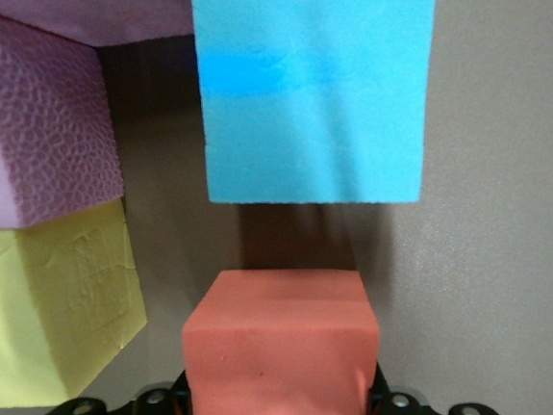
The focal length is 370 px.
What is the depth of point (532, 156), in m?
0.15
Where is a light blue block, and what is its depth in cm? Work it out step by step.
Position in the image: (313, 96)
Edges: (201, 102), (425, 102)
Apparent size = 425 - 201 = 224 px
True size ≈ 5.7 cm
Distance = focal length * true size / apparent size = 370 * 5.7 / 224 = 9.4 cm
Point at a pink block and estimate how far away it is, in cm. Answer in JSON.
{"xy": [53, 126], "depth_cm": 12.0}
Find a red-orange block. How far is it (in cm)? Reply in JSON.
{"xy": [280, 361], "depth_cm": 11.6}
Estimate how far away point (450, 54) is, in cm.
14.1
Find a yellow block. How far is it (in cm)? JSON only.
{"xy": [62, 308], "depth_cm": 12.4}
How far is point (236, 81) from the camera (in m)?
0.09
